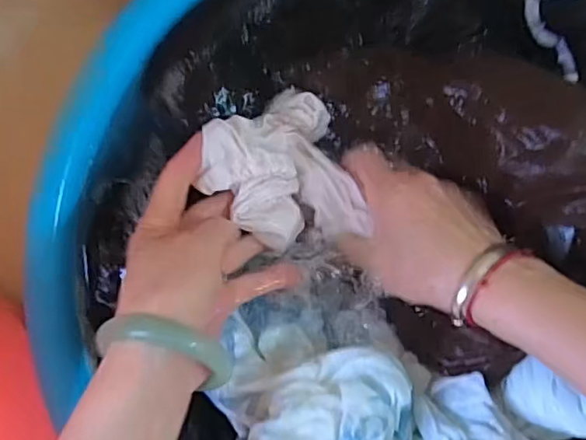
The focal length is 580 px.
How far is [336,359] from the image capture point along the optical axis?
1.143 feet

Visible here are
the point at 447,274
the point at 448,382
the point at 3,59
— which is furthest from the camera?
the point at 3,59

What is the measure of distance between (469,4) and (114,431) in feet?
1.104

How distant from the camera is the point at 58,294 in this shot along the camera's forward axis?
38.3 centimetres

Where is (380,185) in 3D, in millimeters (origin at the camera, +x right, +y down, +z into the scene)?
(55, -22, 362)

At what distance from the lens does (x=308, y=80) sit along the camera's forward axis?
15.71 inches

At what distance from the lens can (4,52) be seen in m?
0.572

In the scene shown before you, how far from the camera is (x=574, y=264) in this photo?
35.8 cm

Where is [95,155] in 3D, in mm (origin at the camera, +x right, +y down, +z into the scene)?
(-134, -44, 394)

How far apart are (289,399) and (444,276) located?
11.2cm

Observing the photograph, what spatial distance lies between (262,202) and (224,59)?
102 millimetres

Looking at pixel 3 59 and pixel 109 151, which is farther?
pixel 3 59

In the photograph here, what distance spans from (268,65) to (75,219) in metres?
0.167

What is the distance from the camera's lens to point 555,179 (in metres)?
0.322

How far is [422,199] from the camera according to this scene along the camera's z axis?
348mm

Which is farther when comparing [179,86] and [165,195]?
[179,86]

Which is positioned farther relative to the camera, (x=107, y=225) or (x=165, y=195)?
(x=107, y=225)

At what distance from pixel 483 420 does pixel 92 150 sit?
30.4 cm

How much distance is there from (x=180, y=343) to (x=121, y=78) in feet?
0.686

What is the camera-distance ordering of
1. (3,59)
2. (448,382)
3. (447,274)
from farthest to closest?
(3,59) > (448,382) > (447,274)

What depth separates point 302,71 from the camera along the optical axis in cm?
39.8

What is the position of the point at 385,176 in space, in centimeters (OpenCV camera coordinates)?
(5.9, -2.8, 36.8)

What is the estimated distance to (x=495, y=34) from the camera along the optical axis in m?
0.390
